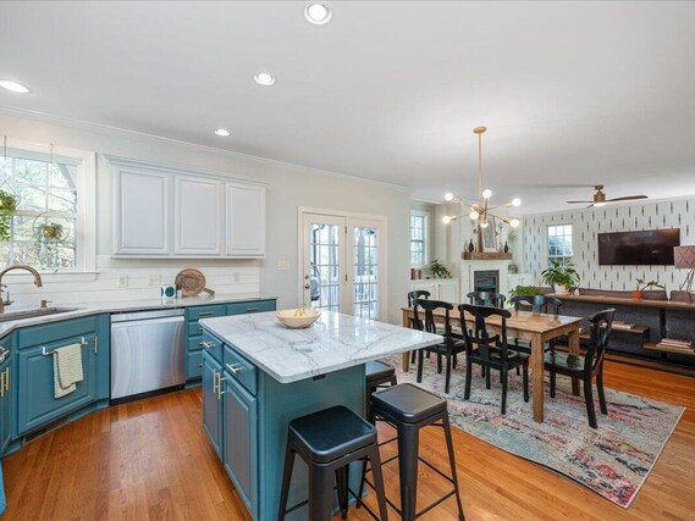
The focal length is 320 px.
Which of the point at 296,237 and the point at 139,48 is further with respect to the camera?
the point at 296,237

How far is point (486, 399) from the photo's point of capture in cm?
308

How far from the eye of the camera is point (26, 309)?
2.71 m

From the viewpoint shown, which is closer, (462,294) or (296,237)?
(296,237)

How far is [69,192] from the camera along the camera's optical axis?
3.13 m

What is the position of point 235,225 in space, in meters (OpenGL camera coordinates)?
(-1.31, 0.41, -3.75)

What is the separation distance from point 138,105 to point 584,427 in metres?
4.52

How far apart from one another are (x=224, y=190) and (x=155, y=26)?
1.95 metres

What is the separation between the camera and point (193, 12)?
1724mm

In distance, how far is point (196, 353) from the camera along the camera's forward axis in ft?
10.5

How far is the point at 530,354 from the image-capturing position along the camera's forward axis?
2947mm

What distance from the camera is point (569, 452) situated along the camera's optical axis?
227cm

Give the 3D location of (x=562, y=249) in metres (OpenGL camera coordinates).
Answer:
(5.55, 0.29, -8.47)

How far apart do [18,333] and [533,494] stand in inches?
135

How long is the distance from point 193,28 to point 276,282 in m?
2.97

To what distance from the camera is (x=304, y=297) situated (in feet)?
14.9

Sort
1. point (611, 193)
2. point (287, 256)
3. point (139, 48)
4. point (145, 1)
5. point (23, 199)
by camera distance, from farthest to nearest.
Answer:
1. point (611, 193)
2. point (287, 256)
3. point (23, 199)
4. point (139, 48)
5. point (145, 1)

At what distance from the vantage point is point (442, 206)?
7.31 meters

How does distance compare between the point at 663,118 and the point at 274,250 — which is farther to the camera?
the point at 274,250

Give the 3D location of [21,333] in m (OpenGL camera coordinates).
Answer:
(-2.24, -0.50, -2.20)

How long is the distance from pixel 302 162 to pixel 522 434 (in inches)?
148

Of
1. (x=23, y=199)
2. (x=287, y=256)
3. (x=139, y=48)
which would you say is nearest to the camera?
(x=139, y=48)

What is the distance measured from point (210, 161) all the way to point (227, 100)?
1359mm
